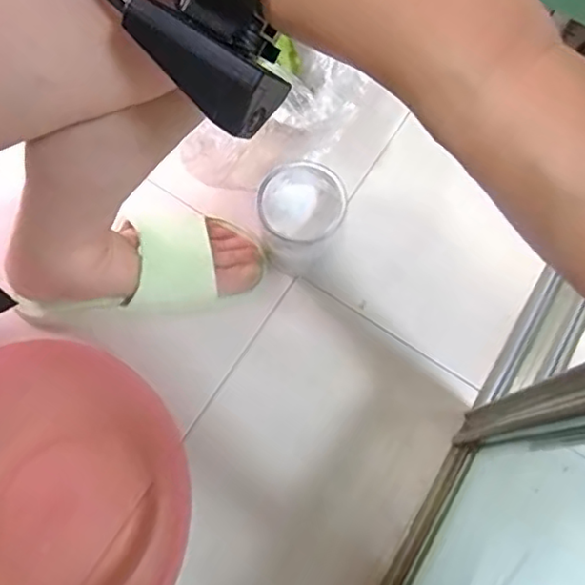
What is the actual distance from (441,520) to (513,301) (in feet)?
0.68

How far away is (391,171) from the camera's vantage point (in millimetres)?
655

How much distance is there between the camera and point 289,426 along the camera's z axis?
0.60m

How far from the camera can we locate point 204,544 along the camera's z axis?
575 mm

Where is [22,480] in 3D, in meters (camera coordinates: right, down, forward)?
(-0.244, 0.166, 0.594)

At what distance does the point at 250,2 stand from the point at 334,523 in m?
0.48

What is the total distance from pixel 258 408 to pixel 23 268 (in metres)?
0.25

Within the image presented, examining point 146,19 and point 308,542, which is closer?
point 146,19

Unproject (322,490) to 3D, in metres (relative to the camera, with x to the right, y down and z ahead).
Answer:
(0.028, 0.174, 0.588)

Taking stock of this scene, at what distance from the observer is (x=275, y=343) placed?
2.013ft

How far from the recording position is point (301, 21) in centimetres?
19.9

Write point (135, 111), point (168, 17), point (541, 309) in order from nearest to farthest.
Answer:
point (168, 17) < point (135, 111) < point (541, 309)

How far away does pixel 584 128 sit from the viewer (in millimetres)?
160

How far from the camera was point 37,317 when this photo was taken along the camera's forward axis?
623 millimetres

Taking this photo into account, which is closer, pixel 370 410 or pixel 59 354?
pixel 59 354

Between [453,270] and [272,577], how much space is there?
1.055 feet

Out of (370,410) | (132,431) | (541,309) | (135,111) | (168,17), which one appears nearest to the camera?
(168,17)

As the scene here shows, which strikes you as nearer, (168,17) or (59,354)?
(168,17)

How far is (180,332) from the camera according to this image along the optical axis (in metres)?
0.61

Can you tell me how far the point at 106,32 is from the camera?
0.28m

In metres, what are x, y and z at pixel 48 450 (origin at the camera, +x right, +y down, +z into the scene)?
(-0.227, 0.143, 0.605)

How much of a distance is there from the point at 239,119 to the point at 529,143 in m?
0.12

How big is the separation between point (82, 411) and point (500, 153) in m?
0.47
